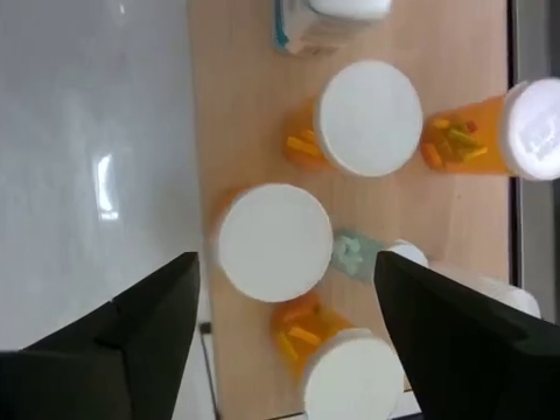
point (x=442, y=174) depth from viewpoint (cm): 24.2
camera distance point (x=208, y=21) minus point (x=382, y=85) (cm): 5.1
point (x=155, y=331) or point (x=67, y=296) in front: point (x=155, y=331)
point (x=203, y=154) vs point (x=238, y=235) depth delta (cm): 6.7
